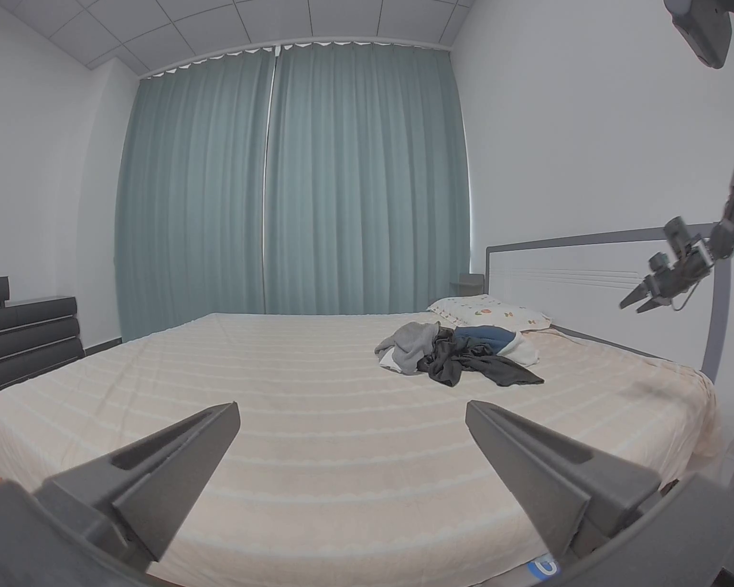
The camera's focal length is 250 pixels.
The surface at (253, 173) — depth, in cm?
Roughly 175.5 cm.
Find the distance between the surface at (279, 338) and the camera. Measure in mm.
Roughly 1041 mm.
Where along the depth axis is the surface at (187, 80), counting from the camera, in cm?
Roughly 157.0 cm.
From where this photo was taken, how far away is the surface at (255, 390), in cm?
Roughly 57.0 cm.
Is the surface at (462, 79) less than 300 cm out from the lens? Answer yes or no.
Yes.
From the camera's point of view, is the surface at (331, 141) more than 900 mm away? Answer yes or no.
Yes.
